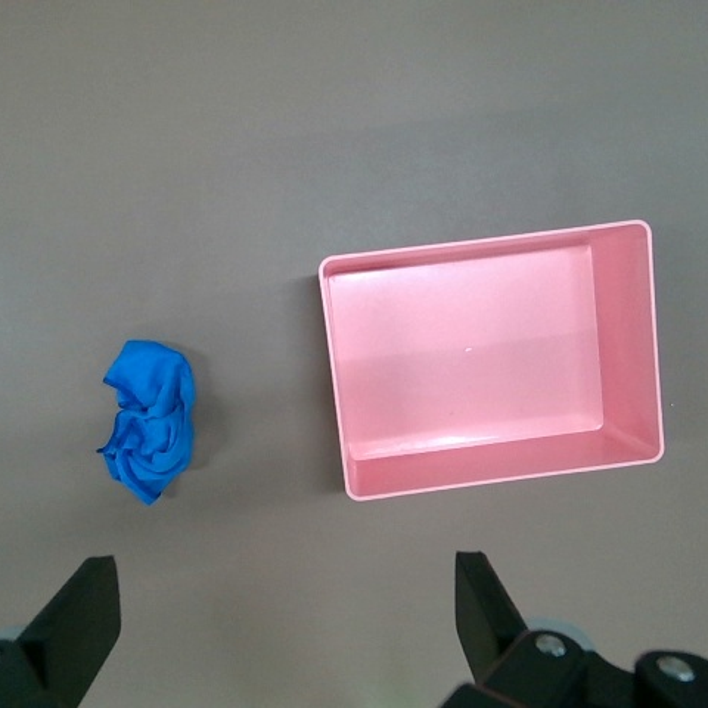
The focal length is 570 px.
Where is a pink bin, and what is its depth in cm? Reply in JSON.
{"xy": [493, 360], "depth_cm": 65.3}
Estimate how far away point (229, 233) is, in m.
0.636
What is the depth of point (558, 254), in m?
0.641
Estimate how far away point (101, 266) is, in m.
0.639
